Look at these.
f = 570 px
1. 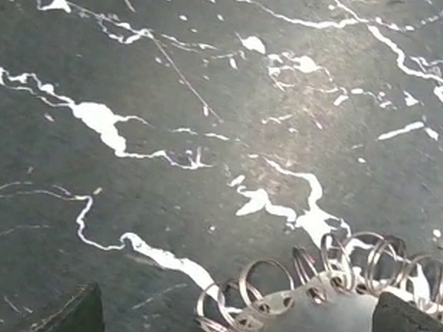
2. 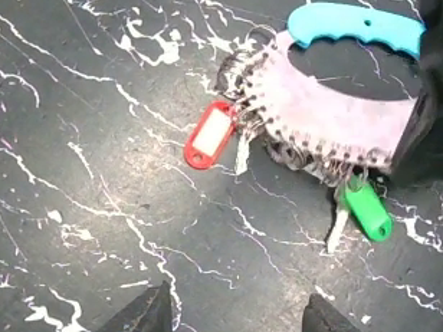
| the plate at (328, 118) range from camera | 37.9 cm |
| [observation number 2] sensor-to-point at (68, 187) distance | 36.3 cm |
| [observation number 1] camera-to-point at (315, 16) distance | 22.6 cm |
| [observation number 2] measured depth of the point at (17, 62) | 37.5 cm |
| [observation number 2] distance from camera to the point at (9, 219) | 35.3 cm |
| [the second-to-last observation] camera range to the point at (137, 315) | 21.8 cm |
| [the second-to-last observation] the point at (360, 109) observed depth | 21.8 cm |
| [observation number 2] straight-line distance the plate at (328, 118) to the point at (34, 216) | 20.0 cm |
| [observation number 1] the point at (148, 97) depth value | 23.0 cm |
